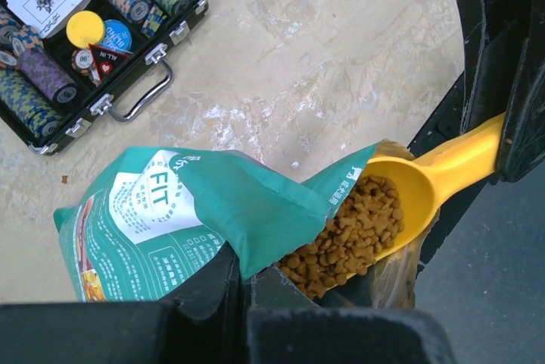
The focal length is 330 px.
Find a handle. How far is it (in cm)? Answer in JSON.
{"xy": [459, 163], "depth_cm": 16.9}
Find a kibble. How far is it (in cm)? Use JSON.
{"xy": [365, 227], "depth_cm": 18.3}
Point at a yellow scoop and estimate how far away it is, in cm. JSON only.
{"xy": [430, 177], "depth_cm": 16.8}
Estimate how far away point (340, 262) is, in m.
0.179
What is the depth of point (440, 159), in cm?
17.1
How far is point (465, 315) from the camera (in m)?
0.429
